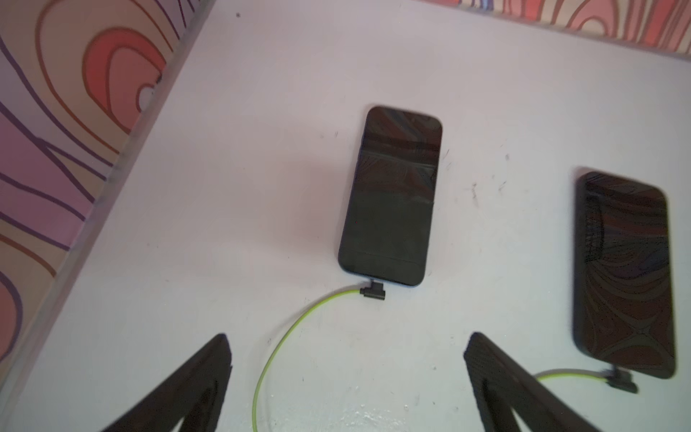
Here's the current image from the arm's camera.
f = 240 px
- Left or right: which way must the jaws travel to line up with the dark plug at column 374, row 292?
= right
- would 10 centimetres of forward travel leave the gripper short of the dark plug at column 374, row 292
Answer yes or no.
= no
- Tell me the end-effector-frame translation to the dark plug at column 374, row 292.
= 2.1 centimetres right, then 5.0 centimetres down, then 8.0 centimetres forward
